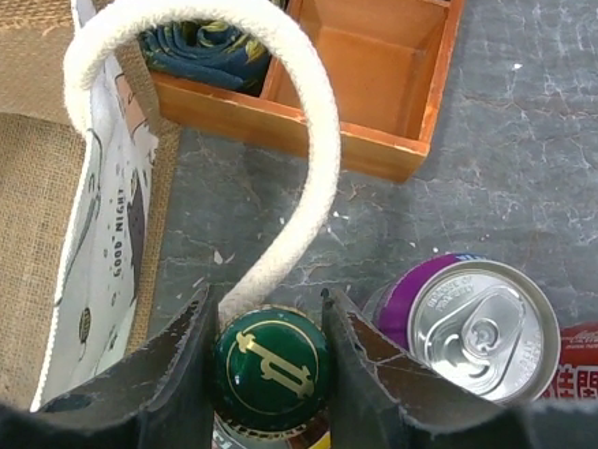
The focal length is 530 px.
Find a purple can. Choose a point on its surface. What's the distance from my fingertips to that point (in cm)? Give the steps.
Where the fingertips would meet: at (271, 306), depth ≈ 14.9 cm
Purple can: at (467, 315), depth ≈ 18.5 cm
Ahead = object depth − fingertip depth = 18.5 − 14.9 = 3.6 cm
Right of the fingertips ≈ 6.8 cm
Down from the fingertips ≈ 0.8 cm
Distance = √(ahead² + right² + down²) = √(3.6² + 6.8² + 0.8²) = 7.7 cm
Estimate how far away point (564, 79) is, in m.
0.330
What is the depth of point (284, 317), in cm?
11.7
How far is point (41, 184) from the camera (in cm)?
30.2
